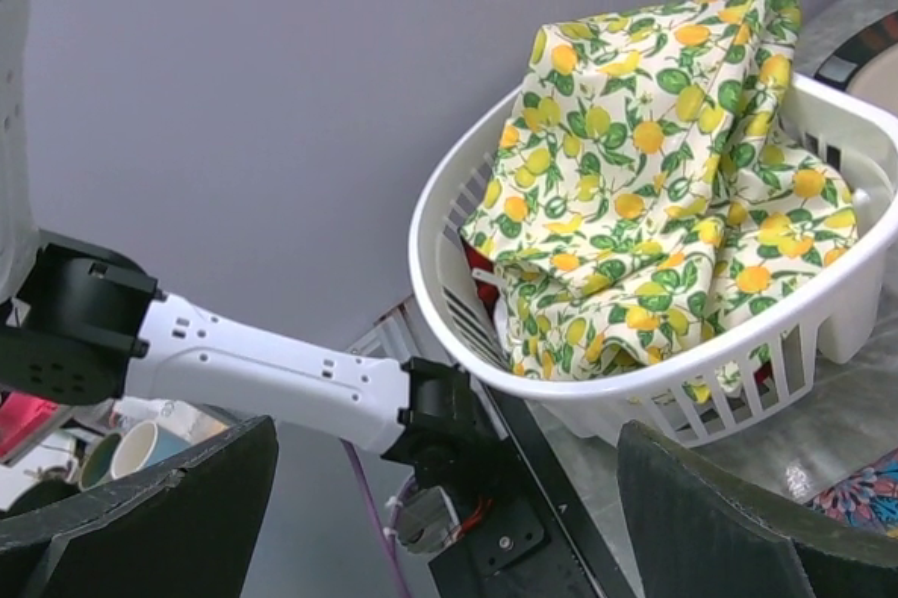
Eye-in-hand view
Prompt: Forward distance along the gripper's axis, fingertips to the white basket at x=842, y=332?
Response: Roughly 19.6 cm ahead of the tips.

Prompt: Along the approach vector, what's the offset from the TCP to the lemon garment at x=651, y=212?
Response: Around 30.4 cm to go.

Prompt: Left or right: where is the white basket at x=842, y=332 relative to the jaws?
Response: Going by the photo, right.

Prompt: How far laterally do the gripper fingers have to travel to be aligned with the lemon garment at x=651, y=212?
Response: About 15.0 cm to the right, I think.

